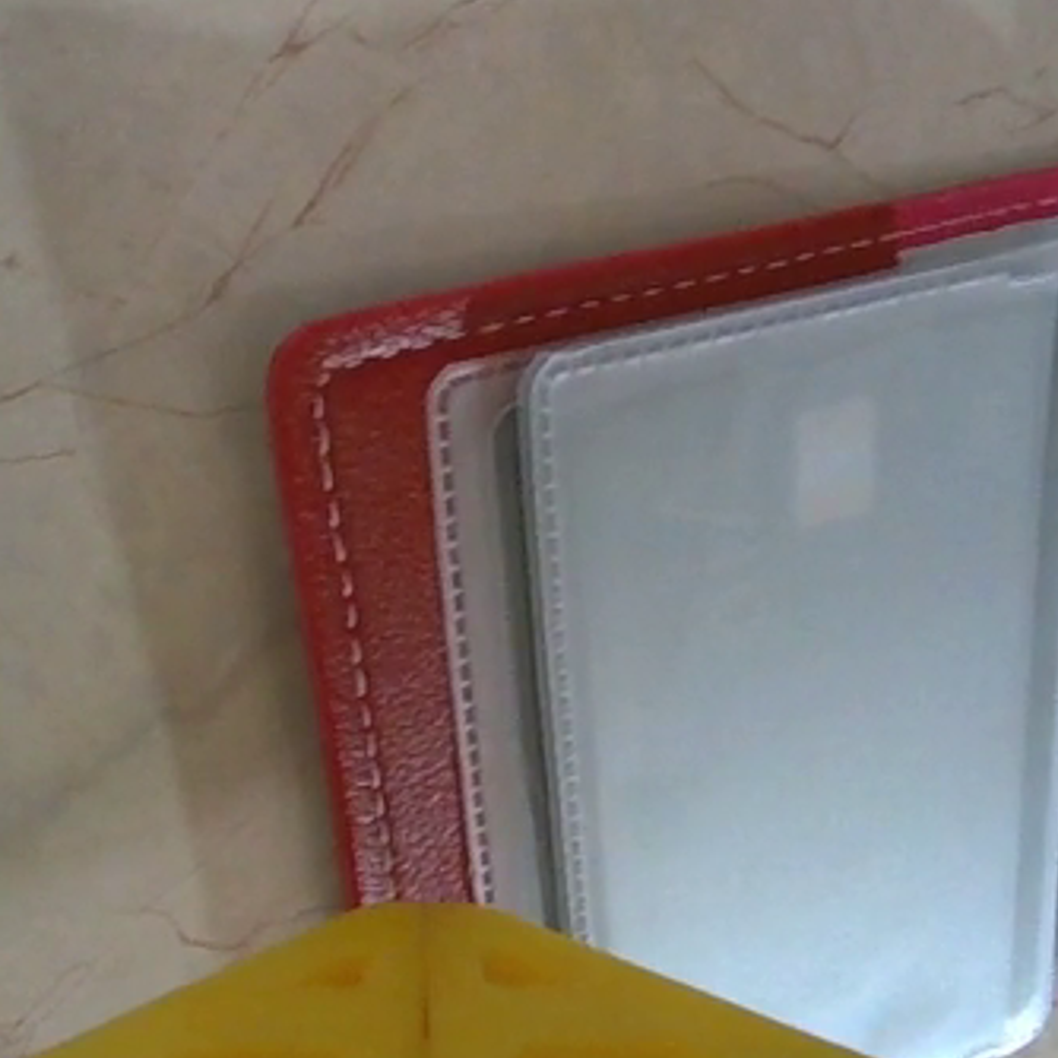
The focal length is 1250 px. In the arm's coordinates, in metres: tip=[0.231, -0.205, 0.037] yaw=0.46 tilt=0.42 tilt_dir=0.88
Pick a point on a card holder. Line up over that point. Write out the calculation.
Card holder: at (365, 657)
Spot straight below the gripper: (357, 867)
Offset right in the image ≈ 0.001 m
Offset up in the image ≈ 0.020 m
Image right, in the arm's axes = (cos(yaw), sin(yaw)) = (cos(0.46), sin(0.46)) = (0.896, 0.444)
Image up, in the arm's axes = (-sin(yaw), cos(yaw)) = (-0.444, 0.896)
Move = offset right × image right + offset up × image up = 0.001 × (0.896, 0.444) + 0.020 × (-0.444, 0.896) = (-0.008, 0.018) m
New position = tip + move = (0.231, -0.205) + (-0.008, 0.018) = (0.223, -0.187) m
Length of the move = √((-0.008)² + 0.018²) = 0.01970 m
Lined up before moving (within 0.02 m)? 0.01970 < 0.02, so yes
